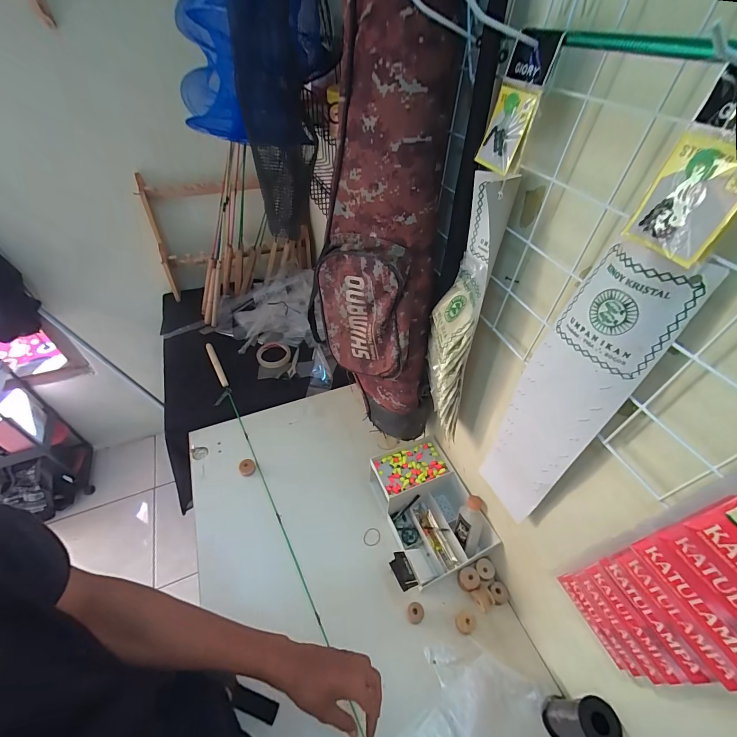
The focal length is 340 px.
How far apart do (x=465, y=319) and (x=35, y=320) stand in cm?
120.7

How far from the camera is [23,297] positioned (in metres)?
0.938

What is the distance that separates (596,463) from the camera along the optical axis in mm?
356

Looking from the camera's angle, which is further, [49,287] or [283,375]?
[49,287]

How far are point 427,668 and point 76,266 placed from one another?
1377 millimetres

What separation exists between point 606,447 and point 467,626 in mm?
423

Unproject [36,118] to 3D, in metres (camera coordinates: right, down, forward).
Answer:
(-0.835, -0.628, 0.850)

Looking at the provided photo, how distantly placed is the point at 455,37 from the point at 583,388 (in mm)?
361

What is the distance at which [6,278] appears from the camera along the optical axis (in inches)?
35.87

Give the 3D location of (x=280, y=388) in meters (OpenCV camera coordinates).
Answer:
(-0.234, 0.052, 0.898)

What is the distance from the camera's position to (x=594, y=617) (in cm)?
38.8

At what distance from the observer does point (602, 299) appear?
10.56 inches

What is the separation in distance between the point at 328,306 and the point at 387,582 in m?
0.498

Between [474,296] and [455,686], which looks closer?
[474,296]

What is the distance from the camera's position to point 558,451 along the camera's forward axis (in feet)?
1.201

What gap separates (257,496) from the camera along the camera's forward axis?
71.7 cm

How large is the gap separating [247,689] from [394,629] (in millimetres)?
234

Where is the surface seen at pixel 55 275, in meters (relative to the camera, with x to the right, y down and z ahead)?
(-0.982, -0.291, 1.061)

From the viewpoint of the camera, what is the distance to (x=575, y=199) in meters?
0.314

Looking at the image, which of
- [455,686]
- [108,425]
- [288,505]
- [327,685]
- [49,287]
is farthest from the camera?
[108,425]

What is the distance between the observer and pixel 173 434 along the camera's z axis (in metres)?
0.788

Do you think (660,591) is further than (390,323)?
No

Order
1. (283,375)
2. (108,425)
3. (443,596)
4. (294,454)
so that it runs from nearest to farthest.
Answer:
(443,596)
(294,454)
(283,375)
(108,425)
